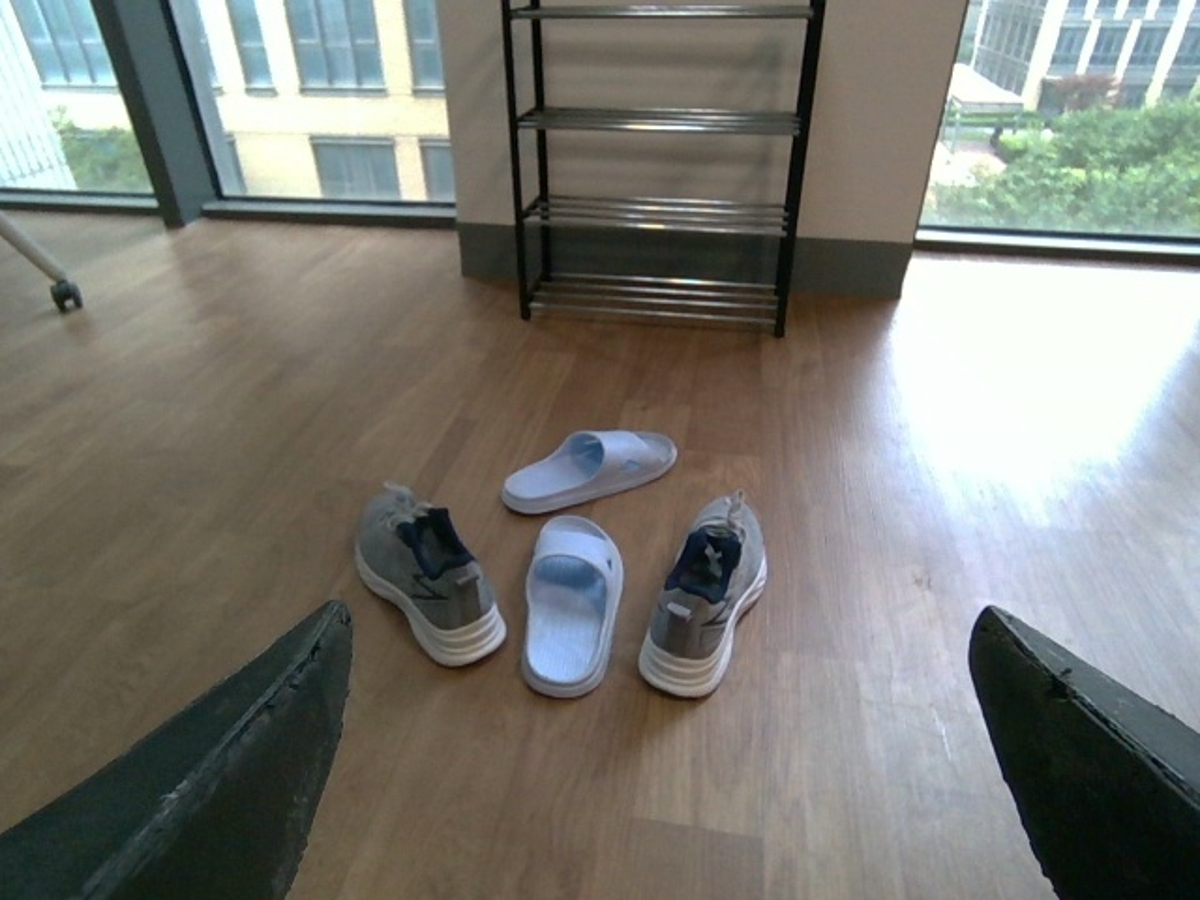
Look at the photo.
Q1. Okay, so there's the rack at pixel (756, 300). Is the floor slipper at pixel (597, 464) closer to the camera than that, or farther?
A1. closer

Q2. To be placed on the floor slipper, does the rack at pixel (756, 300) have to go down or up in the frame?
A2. down

